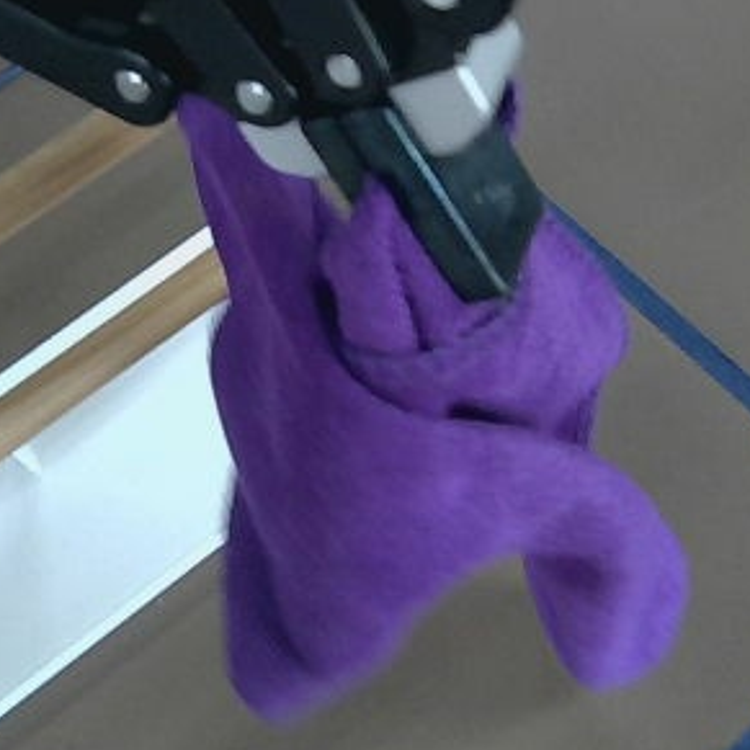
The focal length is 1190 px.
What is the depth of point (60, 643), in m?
0.409
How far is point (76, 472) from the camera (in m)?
0.437
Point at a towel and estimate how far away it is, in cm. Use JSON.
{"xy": [408, 423], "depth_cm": 18.4}
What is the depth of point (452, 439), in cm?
18.5
